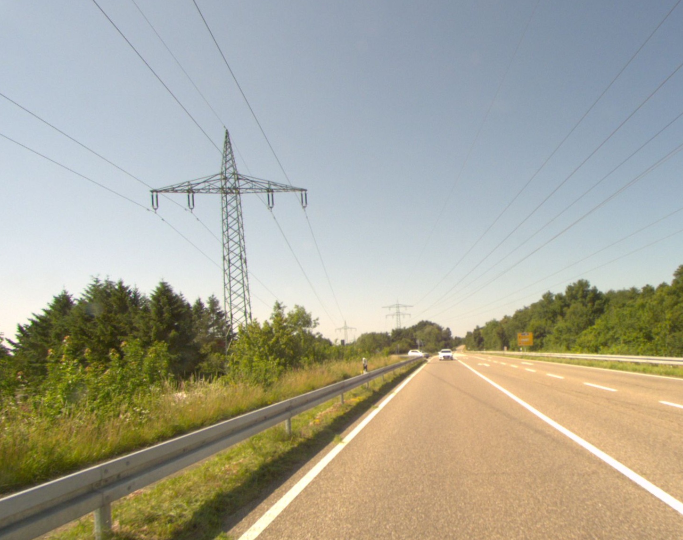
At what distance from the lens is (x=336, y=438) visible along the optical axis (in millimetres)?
7863

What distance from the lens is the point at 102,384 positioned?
12.6 metres

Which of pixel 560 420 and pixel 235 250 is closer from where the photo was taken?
pixel 560 420

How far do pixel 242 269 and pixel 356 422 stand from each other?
38.0m

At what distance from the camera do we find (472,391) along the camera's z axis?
592 inches

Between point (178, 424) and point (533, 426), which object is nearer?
point (533, 426)

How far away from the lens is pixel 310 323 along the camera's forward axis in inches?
1697

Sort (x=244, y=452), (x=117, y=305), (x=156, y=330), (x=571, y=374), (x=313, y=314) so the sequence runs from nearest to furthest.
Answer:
1. (x=244, y=452)
2. (x=571, y=374)
3. (x=313, y=314)
4. (x=156, y=330)
5. (x=117, y=305)

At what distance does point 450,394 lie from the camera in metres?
14.2

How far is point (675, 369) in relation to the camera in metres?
16.1

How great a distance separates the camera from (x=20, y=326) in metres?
76.6

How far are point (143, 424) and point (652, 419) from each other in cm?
1060

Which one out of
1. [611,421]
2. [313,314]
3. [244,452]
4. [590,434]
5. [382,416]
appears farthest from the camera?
[313,314]

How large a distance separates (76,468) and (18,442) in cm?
91

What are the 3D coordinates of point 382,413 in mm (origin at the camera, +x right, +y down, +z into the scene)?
(1056, 3659, 10667)

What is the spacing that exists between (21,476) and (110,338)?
5798cm

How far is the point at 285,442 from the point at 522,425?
15.6 ft

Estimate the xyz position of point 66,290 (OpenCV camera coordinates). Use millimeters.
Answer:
(-37529, 3811, 71761)

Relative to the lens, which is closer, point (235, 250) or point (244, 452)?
point (244, 452)

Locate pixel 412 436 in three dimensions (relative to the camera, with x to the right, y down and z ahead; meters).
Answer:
(1.35, 3.11, 7.67)

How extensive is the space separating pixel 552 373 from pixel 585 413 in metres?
15.4

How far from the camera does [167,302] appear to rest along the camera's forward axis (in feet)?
184

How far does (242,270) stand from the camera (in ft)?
152
